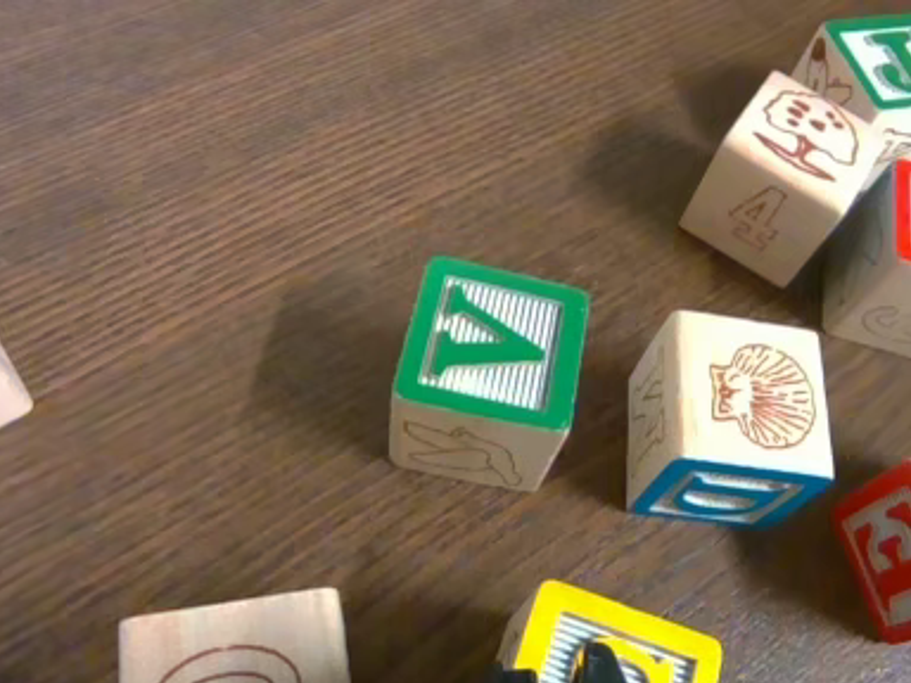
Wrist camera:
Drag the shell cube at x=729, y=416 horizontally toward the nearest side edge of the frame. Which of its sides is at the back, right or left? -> Left
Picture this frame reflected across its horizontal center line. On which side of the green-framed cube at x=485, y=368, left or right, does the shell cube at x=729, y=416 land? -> Right
